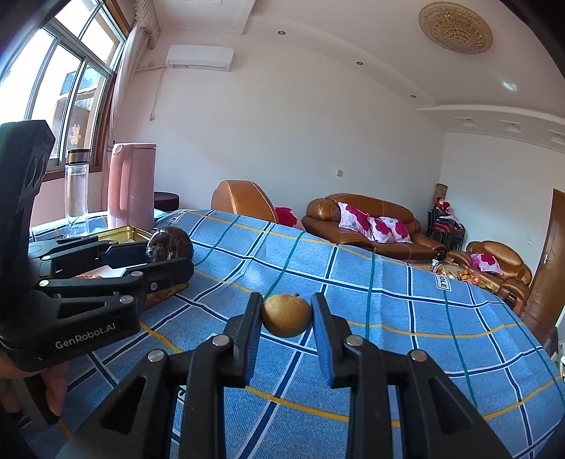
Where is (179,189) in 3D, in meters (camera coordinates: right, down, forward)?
(-1.229, -0.632, 2.272)

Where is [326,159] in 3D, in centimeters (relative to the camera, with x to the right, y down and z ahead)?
(55.2, -110.9, 270.5)

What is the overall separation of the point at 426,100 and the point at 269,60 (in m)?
2.661

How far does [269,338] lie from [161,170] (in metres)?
2.546

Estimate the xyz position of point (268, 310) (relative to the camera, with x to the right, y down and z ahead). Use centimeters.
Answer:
(-0.9, 3.4, 10.6)

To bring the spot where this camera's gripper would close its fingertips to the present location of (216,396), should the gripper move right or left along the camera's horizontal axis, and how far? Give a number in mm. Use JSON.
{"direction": "left", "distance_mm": 22}

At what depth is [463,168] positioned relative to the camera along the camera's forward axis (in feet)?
9.699

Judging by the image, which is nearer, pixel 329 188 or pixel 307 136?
pixel 307 136

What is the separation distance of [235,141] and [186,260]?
2.506 meters

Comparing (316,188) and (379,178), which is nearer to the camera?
(316,188)

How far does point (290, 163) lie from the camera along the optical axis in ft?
8.468

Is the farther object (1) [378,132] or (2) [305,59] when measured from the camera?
(1) [378,132]

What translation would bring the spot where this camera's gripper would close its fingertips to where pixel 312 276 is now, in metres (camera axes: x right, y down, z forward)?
(0.046, 0.022, 0.242)

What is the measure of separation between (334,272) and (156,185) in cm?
250.3

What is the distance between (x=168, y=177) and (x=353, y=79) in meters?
2.854

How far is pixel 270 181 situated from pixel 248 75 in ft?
4.640

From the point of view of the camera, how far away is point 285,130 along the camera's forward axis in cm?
241.3

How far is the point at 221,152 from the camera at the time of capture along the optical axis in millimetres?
2285

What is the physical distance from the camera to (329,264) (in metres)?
0.380

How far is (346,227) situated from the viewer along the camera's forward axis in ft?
7.785

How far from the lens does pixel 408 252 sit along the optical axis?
2378mm

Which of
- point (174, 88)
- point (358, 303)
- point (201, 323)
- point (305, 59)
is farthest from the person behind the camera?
point (305, 59)

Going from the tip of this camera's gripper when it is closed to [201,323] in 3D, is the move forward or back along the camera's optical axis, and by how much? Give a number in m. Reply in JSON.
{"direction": "forward", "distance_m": 0.105}

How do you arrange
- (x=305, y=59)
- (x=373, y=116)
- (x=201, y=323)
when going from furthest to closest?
1. (x=373, y=116)
2. (x=305, y=59)
3. (x=201, y=323)

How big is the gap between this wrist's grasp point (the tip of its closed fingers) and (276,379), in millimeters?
108

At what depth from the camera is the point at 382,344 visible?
0.768ft

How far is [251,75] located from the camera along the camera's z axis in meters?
2.019
